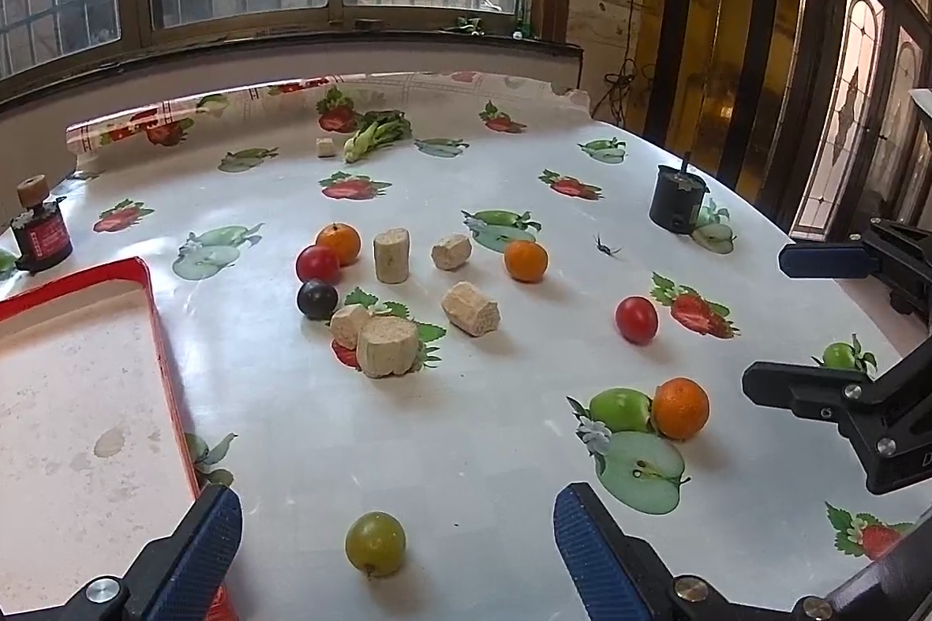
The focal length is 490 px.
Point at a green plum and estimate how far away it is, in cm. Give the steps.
Location: (376, 543)
Edge pixels: (345, 545), (406, 545)
Size in the image = 406 - 345 = 61 px
Actual size ≈ 2.5 cm
Distance from the camera = focal length · actual size / size in the image = 490 · 2.5 / 61 = 20.1 cm
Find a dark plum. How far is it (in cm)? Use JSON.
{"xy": [316, 298], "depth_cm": 32.1}
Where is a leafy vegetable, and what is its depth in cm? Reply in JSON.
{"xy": [378, 131], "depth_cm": 60.3}
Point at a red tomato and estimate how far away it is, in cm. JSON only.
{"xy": [636, 318], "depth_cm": 31.0}
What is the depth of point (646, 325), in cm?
30.9
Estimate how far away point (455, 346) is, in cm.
31.4
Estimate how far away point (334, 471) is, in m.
0.241
